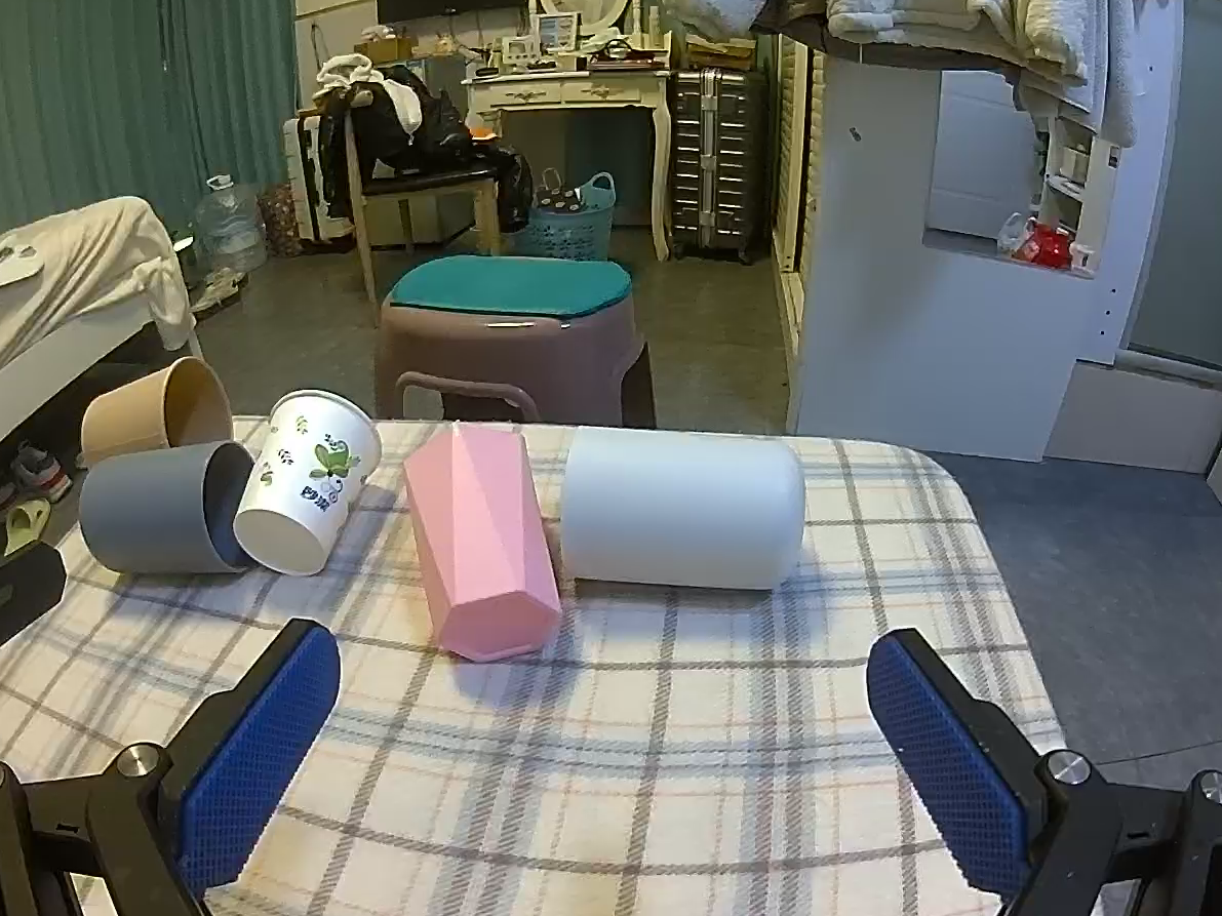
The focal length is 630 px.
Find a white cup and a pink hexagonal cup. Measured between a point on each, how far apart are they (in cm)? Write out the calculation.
White cup: pixel (319, 452), depth ≈ 30.4 cm
Pink hexagonal cup: pixel (479, 531), depth ≈ 25.6 cm
Difference in the image plane ≈ 10.1 cm
Depth difference = 30.4 - 25.6 = 4.8 cm
Total distance = √(difference in the image plane² + depth difference²) = √(10.1² + 4.8²) = 11.2 cm
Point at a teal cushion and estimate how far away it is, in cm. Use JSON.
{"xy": [496, 285], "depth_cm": 77.5}
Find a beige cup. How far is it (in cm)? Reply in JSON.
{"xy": [176, 406], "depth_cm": 35.6}
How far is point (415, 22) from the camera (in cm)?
225.2
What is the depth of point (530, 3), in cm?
211.3
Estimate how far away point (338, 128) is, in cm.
152.6
